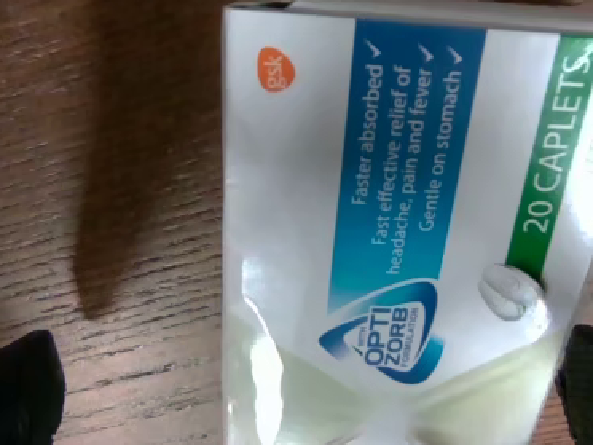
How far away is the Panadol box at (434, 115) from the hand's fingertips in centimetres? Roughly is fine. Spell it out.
six centimetres

